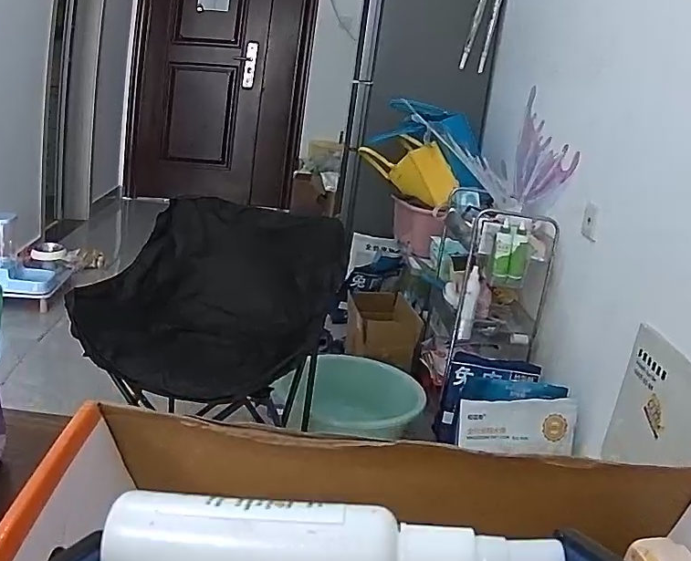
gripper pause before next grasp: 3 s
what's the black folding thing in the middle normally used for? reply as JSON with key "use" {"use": "sitting"}
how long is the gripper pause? 3 s
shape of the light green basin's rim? round
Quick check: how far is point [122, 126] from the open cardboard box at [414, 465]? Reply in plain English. I'd say 4.3 m.
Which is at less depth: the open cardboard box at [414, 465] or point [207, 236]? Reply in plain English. That's the open cardboard box at [414, 465].
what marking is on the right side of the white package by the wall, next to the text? round orange-gold emblem
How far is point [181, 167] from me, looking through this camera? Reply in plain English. Roughly 4.4 m.
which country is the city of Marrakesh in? Morocco
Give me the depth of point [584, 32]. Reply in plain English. Maybe 1.8 m.
